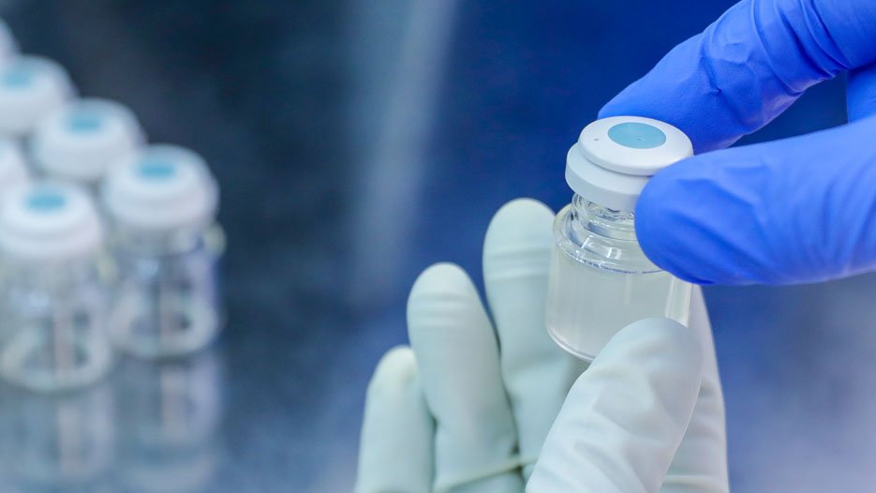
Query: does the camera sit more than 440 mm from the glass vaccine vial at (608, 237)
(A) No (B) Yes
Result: (A) No
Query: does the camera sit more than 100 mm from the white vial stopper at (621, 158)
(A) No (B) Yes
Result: (B) Yes
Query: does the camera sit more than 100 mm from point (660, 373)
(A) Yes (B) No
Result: (A) Yes
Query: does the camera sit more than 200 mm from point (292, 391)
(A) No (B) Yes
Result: (B) Yes
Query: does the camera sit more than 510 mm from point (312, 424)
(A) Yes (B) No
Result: (B) No
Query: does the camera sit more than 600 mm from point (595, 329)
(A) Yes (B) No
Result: (B) No
